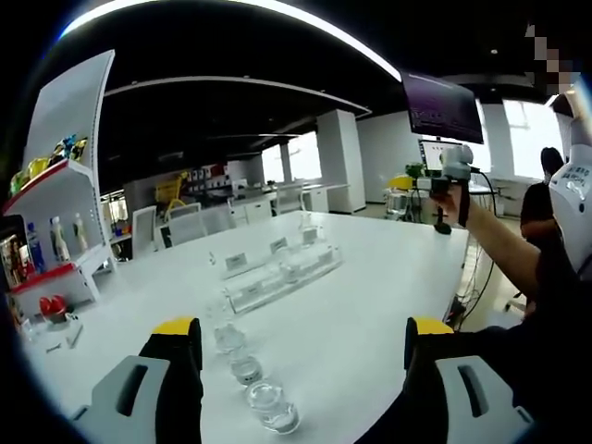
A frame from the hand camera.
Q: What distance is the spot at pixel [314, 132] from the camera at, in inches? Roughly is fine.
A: It's roughly 203 in from the lens.
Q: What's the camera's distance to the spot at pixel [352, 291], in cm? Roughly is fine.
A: About 42 cm.
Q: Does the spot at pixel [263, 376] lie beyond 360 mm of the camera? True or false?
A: False.
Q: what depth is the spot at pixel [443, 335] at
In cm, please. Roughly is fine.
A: Depth: 7 cm.
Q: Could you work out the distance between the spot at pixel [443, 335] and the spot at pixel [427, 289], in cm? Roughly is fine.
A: About 38 cm.
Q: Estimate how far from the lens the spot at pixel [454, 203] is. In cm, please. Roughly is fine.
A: 32 cm.
